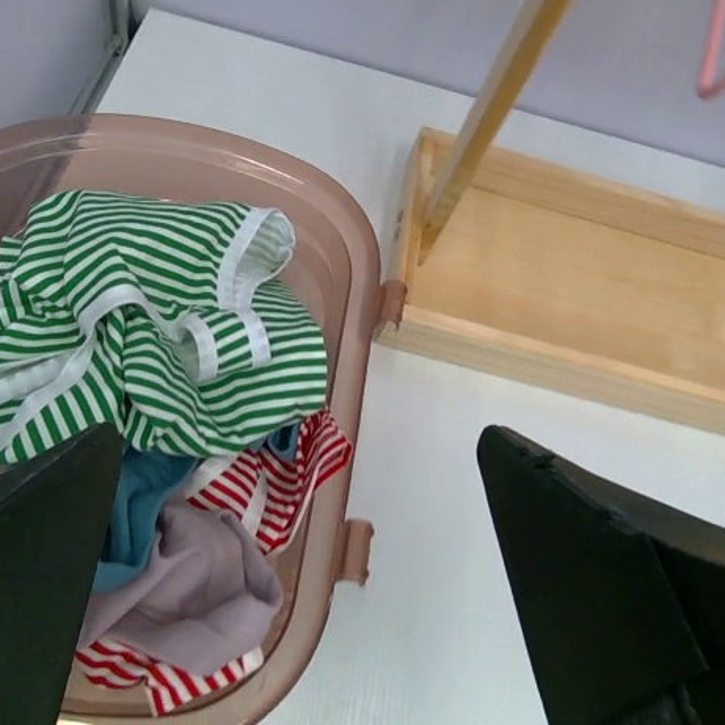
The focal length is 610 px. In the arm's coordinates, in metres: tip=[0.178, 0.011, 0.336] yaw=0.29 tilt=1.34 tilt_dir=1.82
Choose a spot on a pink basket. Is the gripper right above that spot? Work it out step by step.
Pink basket: at (358, 270)
Spot straight below the gripper: (241, 568)
Offset right in the picture: about 0.077 m
Offset up in the picture: about 0.221 m
Picture right, in the arm's axes = (cos(yaw), sin(yaw)) = (cos(0.29), sin(0.29)) = (0.958, 0.286)
Picture up, in the arm's axes = (-sin(yaw), cos(yaw)) = (-0.286, 0.958)
Move = offset right * picture right + offset up * picture up = 0.077 * (0.958, 0.286) + 0.221 * (-0.286, 0.958) = (0.011, 0.234) m
New position = tip + move = (0.178, 0.011) + (0.011, 0.234) = (0.189, 0.245) m
Length of the move = sqrt(0.011^2 + 0.234^2) = 0.234 m
Lined up (within 0.02 m)? 0.234 >= 0.02, so no
